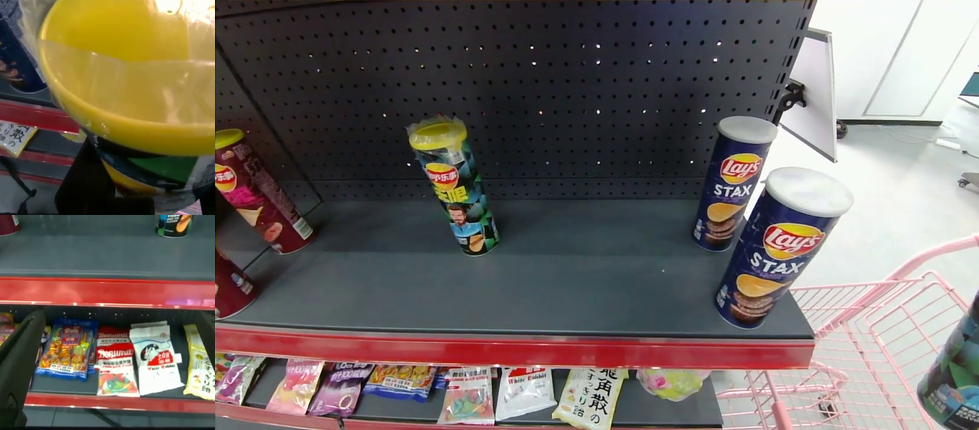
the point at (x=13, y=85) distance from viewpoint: 11.1 inches
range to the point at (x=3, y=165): 43.3 inches
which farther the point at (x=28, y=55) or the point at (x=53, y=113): The point at (x=53, y=113)
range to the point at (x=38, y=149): 27.4 inches
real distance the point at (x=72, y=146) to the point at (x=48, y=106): 16.7 inches
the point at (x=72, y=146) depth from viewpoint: 27.3 inches
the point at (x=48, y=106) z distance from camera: 11.5 inches
